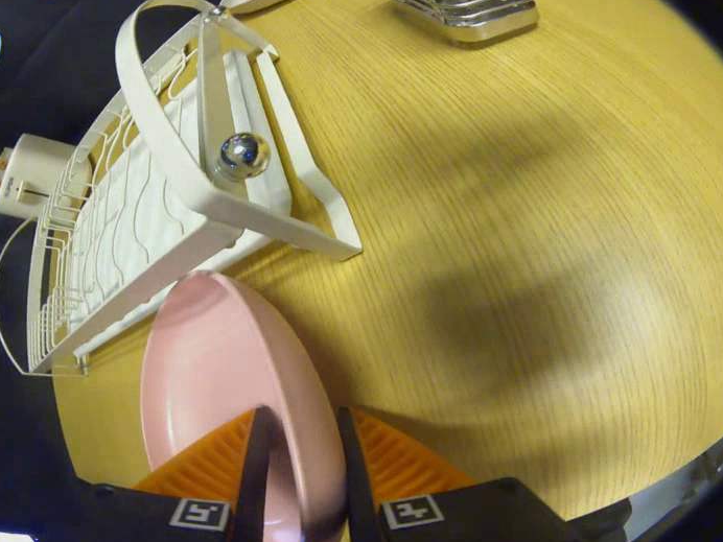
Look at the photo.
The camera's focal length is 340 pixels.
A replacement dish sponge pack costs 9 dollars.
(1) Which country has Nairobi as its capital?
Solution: Kenya
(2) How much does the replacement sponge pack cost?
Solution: 9 dollars
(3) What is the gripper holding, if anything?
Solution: It is holding the edge of a pink dish between its orange fingers.
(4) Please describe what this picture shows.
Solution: A gripper with orange fingers has hold of a pink dish beside a white wire rack on a light wood-grain table.
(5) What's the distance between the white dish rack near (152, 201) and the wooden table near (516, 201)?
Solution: 29.1 cm
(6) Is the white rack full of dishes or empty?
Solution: It looks empty
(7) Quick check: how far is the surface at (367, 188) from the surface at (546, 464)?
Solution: 17.0 cm
